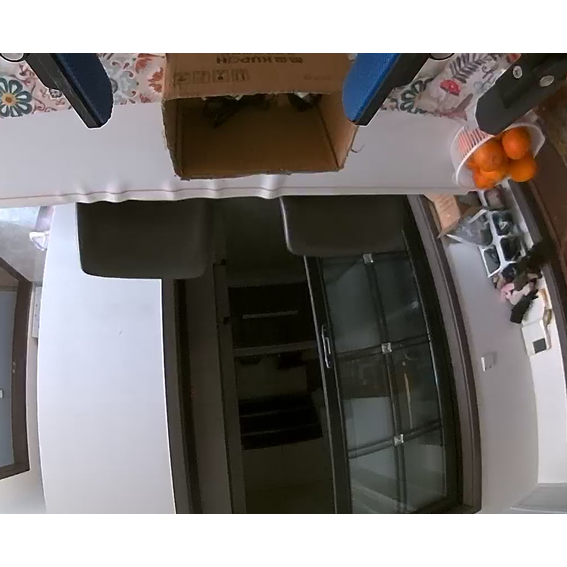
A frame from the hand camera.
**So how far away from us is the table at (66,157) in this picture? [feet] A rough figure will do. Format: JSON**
{"answer_ft": 2}

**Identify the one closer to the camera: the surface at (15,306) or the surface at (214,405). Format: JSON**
{"answer": "surface at (214,405)"}

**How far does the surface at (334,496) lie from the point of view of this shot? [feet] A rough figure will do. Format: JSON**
{"answer_ft": 5}

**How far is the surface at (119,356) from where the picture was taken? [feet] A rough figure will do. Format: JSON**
{"answer_ft": 4}

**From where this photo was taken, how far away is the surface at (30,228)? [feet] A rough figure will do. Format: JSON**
{"answer_ft": 7}

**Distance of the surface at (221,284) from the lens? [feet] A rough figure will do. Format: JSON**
{"answer_ft": 6}

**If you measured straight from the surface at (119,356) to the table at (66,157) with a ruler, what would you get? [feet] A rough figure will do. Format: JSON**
{"answer_ft": 3}

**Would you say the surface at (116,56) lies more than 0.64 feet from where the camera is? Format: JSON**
{"answer": true}

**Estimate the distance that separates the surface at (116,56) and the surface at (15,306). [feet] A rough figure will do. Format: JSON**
{"answer_ft": 12}

